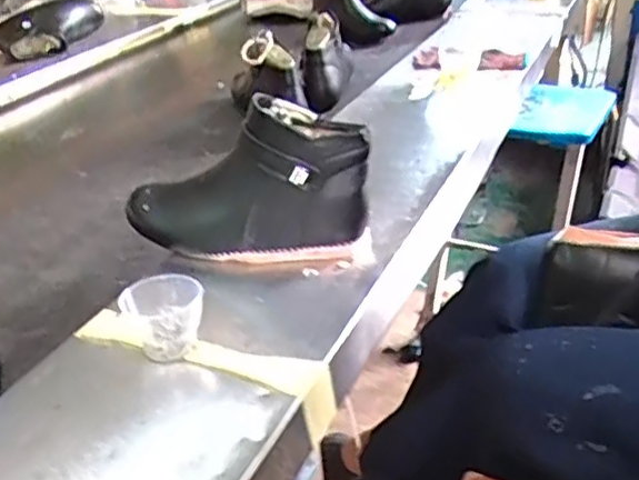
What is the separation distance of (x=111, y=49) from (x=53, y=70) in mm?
187

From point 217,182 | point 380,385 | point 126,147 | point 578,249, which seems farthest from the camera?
point 380,385

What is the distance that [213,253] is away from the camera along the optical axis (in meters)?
0.70

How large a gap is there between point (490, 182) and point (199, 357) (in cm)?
170.8

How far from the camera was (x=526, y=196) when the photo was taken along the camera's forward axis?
7.035 feet

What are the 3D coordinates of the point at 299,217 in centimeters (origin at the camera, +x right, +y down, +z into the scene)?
(-1.9, -2.1, 67.0)

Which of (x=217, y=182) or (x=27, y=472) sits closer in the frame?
(x=27, y=472)

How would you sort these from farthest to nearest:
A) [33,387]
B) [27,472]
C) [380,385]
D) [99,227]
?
[380,385] → [99,227] → [33,387] → [27,472]

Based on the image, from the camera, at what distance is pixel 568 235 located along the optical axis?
0.79 metres

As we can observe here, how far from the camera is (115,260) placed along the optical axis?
0.79 metres

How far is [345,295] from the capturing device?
64.4 centimetres

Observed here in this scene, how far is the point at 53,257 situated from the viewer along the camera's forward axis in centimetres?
79.6

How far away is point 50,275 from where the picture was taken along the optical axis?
0.77m

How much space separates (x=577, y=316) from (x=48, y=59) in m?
1.13

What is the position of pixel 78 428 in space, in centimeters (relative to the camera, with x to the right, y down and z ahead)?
(-17.3, 13.5, 51.0)

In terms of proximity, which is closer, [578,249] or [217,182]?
[217,182]

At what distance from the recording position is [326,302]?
0.65 m

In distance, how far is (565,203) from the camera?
1.50m

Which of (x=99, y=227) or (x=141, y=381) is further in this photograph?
(x=99, y=227)

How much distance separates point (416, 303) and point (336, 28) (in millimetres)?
613

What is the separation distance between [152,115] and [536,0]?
0.88 meters

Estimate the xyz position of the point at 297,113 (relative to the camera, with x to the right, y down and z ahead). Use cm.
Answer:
(-2.0, -11.5, 64.9)

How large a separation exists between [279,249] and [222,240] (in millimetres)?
58
